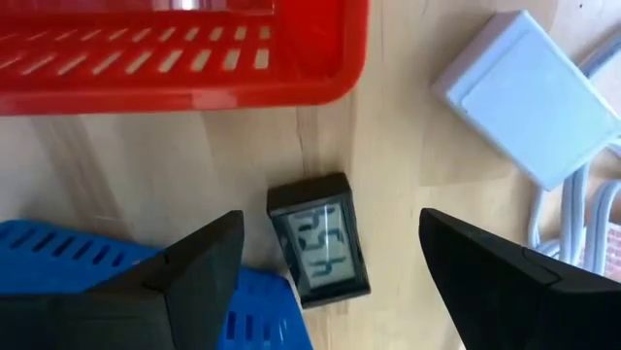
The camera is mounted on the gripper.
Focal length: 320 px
<question>depth of pixel (577, 87) relative to pixel (342, 87), how much more
Use cm. Return JSON.</question>
<answer>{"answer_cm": 4.7}</answer>
<question>Does the small dark clock seen at (318, 250) fall at a range of less than 6 cm from the camera? Return JSON.</question>
<answer>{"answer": false}</answer>
<question>What's the range from the camera to pixel (403, 211)? Use cm. Return JSON.</question>
<answer>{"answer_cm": 15.0}</answer>
<question>Tell me the distance between the camera and pixel (113, 47). Use cm. Return JSON.</question>
<answer>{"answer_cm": 8.1}</answer>
<question>Give the depth of pixel (212, 166) relative to the camera. Use cm. Return JSON.</question>
<answer>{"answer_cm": 13.1}</answer>
<question>Tell me which of pixel (189, 73) and pixel (145, 208) is more distant from the lens. Return JSON.</question>
<answer>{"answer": "pixel (145, 208)"}</answer>
<question>What is the distance between pixel (403, 211) and the small dark clock seen at (318, 250), measured point to point? Use cm. Return JSON.</question>
<answer>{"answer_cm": 4.5}</answer>
